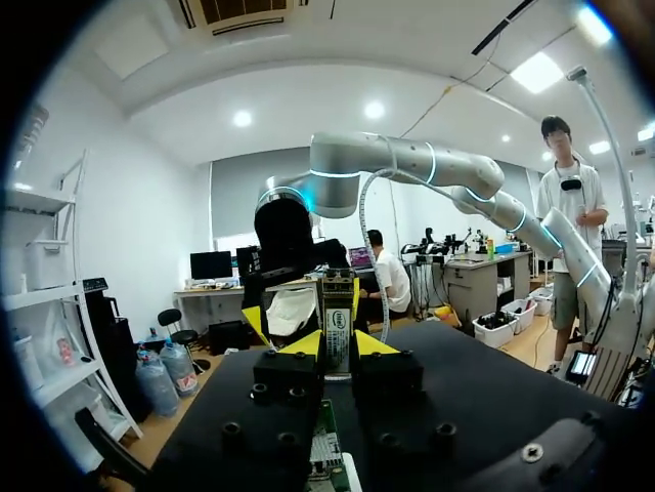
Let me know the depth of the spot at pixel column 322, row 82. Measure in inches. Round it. Around 60 in
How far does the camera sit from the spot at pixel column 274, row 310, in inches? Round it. Around 79 in
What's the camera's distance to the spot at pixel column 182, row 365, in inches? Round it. Around 45 in
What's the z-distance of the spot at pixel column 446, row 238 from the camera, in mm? Around 2023 mm
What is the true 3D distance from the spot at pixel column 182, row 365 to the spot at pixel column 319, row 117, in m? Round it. Around 2.78 m
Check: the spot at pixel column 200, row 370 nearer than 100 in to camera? Yes
